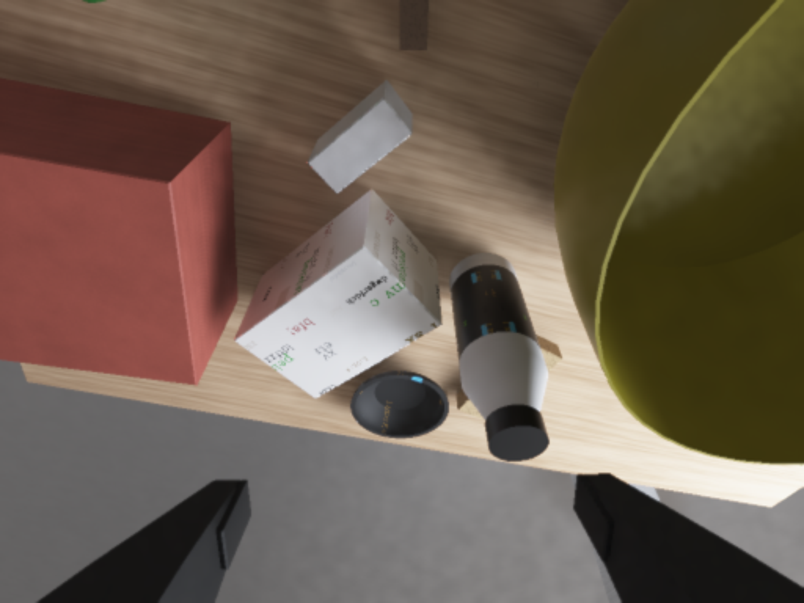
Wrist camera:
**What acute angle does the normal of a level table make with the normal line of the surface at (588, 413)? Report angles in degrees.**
0

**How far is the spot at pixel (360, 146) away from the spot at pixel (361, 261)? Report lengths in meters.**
0.059

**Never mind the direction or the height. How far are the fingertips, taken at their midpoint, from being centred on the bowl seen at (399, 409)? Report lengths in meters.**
0.221

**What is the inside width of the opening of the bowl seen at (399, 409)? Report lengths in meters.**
0.077

